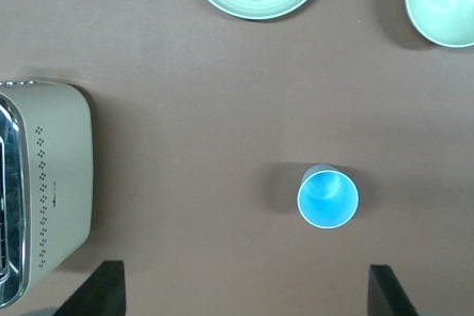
After turning the picture upside down, would the cup end up nearer the bottom edge than the toaster?
Answer:
no
If the picture were mirrored top-to-bottom, would the cup then sit nearer the bottom edge than the toaster?
Answer:
no
Is the cup inside a full-height crop that spans from the image's left edge to the gripper?
Answer:
no
If the robot grabbed the cup when it meant to grab the toaster, did it err to the left or right?
Answer:
right
